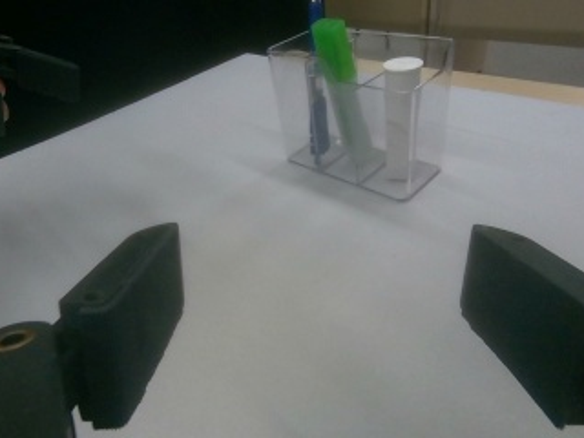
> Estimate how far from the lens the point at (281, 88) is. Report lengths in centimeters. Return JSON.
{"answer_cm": 32.0}
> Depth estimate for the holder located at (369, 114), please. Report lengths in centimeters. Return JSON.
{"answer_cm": 27.1}
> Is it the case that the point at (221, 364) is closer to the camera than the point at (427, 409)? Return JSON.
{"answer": false}
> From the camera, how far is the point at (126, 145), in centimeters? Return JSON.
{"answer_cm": 44.5}
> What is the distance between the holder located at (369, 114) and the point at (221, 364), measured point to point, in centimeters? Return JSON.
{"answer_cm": 18.5}
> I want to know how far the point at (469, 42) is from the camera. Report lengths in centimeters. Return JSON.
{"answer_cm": 191.8}
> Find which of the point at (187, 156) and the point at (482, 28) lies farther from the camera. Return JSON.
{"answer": "point at (482, 28)"}
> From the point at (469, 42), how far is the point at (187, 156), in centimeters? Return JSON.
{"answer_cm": 195.9}
